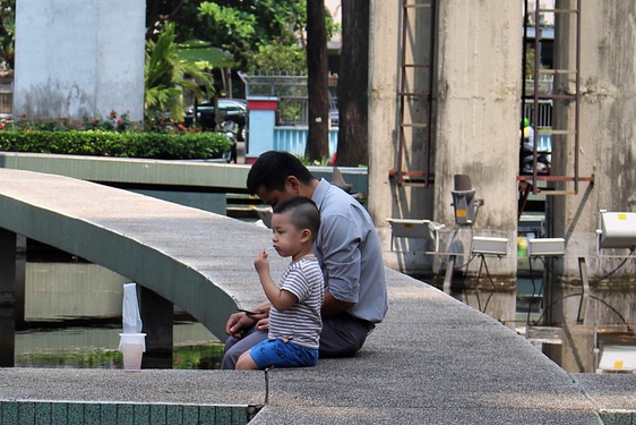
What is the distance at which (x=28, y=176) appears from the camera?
2162cm

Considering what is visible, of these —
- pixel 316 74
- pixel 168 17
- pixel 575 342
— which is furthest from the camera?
pixel 168 17

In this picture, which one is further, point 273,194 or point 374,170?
point 374,170

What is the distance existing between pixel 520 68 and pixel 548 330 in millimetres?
3992

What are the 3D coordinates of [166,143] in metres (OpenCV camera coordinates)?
(-2.20, -1.01, 26.99)

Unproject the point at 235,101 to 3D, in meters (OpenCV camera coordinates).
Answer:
(-2.51, -3.39, 56.69)

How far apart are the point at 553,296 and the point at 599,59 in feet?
8.12

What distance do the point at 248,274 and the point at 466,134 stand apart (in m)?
6.99

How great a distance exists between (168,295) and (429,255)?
6294mm

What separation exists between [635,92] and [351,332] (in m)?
10.5

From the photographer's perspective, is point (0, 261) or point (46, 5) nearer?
point (0, 261)

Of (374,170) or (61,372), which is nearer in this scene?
(61,372)

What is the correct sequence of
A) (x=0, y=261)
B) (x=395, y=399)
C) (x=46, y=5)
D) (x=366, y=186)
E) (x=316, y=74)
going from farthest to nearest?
(x=316, y=74)
(x=46, y=5)
(x=366, y=186)
(x=0, y=261)
(x=395, y=399)

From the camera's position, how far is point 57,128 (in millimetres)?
28635

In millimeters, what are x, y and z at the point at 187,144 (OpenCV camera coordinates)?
(-1914, -994, 27122)

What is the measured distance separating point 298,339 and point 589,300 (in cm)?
953

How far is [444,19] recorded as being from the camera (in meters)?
18.1

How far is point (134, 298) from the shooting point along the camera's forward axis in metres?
11.6

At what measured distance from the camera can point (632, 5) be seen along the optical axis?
18.5m

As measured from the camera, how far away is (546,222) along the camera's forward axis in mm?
19185

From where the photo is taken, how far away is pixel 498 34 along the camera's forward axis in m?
18.1

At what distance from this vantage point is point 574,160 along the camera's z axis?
1857cm

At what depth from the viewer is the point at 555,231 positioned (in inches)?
746
